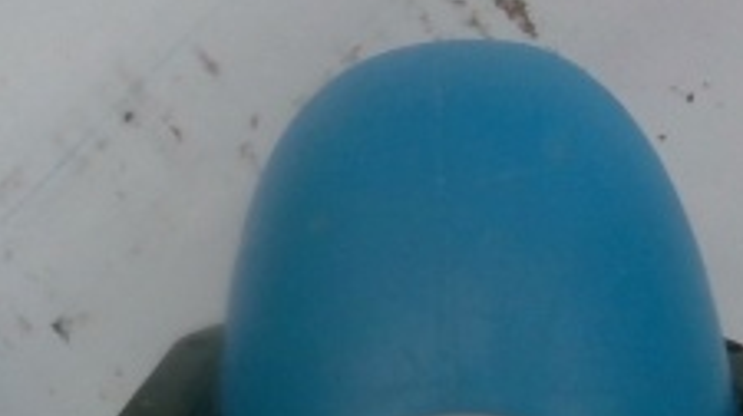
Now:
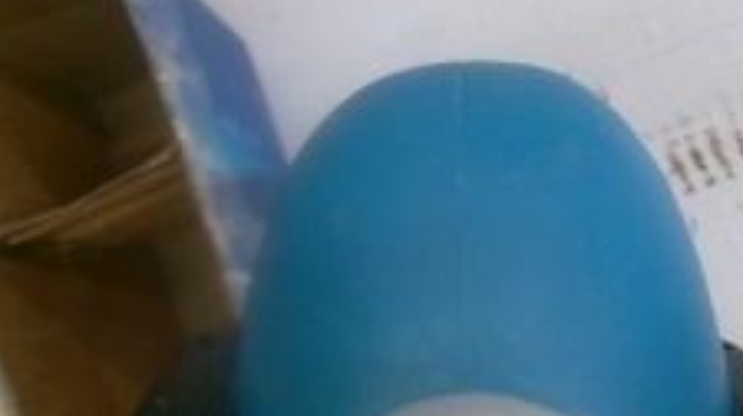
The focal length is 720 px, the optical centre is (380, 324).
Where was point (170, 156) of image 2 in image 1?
out of view
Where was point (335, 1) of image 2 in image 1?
out of view
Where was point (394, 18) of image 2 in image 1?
out of view
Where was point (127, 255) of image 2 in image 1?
out of view
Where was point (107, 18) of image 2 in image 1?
out of view
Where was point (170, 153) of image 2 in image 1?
out of view
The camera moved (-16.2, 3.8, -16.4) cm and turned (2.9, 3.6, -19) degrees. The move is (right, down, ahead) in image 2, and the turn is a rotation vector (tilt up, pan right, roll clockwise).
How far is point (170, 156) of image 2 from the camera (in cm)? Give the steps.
Same point in image 1: out of view, so can't triangulate
Estimated depth: about 25.5 cm
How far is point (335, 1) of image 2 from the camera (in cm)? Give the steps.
Same point in image 1: out of view, so can't triangulate
Estimated depth: about 40.0 cm
